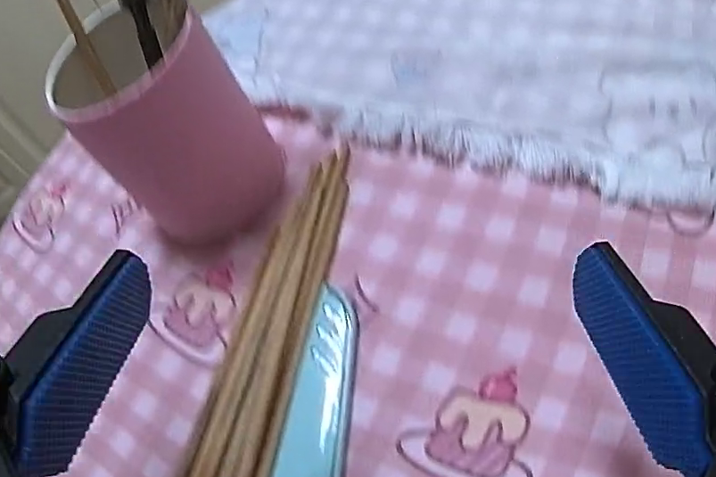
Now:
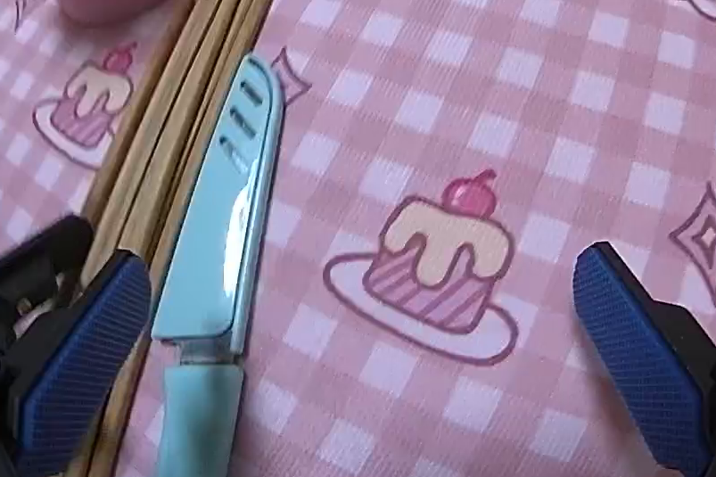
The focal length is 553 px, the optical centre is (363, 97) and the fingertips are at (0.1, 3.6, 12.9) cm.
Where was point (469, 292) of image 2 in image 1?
[498, 453]
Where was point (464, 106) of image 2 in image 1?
[494, 321]
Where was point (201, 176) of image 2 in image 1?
[299, 376]
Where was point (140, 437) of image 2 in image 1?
out of view
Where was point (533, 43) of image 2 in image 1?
[545, 269]
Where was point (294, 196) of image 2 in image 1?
[372, 391]
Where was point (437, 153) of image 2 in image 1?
[474, 357]
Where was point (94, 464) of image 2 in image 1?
out of view
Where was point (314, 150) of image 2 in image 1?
[384, 357]
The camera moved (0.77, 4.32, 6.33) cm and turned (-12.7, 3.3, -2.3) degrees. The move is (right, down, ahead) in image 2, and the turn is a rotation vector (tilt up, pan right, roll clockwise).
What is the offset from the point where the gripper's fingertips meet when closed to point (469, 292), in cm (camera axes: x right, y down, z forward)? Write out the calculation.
Match in image 1: (498, 453)
Lens distortion: too large to triangulate
Estimated depth ≈ 13.7 cm
Right of the camera ≈ 2.8 cm
Down from the camera ≈ 5.1 cm
From the fingertips = (right, down, depth) − fingertips = (2.8, 5.1, 13.7) − (0.1, 3.6, 12.9) = (2.7, 1.5, 0.8) cm
If I closed now, would that point be between the fingertips? maybe
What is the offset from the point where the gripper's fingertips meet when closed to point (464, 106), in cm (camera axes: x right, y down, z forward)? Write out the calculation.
Match in image 1: (494, 321)
Lens distortion: too large to triangulate
Estimated depth ≈ 16.5 cm
Right of the camera = (x − centre x) × depth ÷ focal length = (464 − 363) × 16.5 ÷ 553 = 3.0 cm
Down from the camera = (y − centre y) × depth ÷ focal length = (106 − 97) × 16.5 ÷ 553 = 0.3 cm
From the fingertips = (right, down, depth) − fingertips = (3.0, 0.3, 16.5) − (0.1, 3.6, 12.9) = (2.9, -3.3, 3.6) cm
If I closed now, would that point be between the fingertips? no
